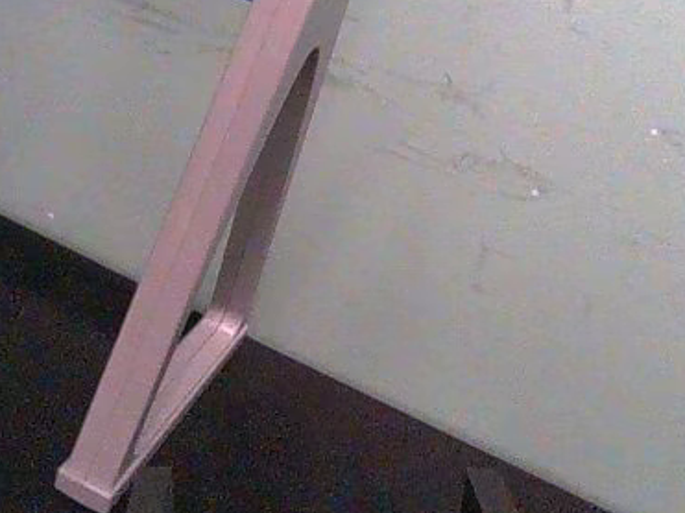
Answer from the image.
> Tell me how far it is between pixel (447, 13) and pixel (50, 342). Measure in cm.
~26.3 cm
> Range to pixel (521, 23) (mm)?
I'd say 365 mm.
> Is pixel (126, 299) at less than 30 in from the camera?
Yes
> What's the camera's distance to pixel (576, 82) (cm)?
36.9 cm or so.
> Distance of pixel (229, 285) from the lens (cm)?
Pixel (229, 285) sits about 40.3 cm away.
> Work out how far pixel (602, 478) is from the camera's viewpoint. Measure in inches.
About 17.1 in from the camera.
